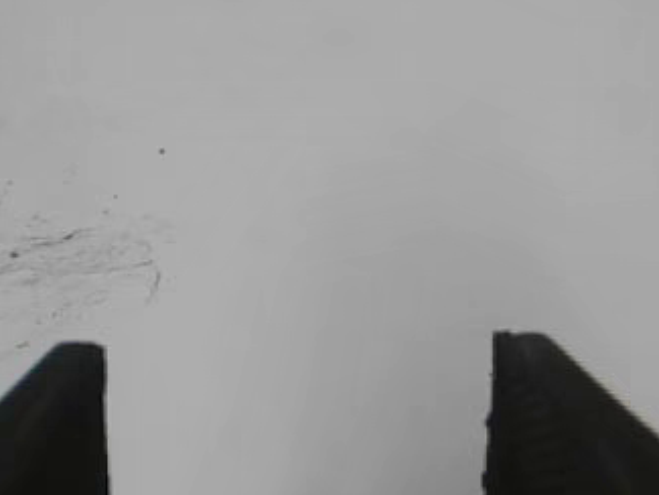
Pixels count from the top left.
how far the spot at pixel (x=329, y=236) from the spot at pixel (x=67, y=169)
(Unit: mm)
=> 120 millimetres
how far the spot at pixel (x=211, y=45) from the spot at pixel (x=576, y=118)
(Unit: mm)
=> 176 millimetres
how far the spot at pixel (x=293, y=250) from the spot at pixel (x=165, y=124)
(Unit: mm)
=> 90 millimetres
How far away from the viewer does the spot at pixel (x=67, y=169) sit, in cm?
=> 43.5 centimetres
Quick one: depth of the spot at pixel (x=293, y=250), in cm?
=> 41.4 centimetres
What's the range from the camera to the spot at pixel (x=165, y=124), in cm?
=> 45.0 centimetres
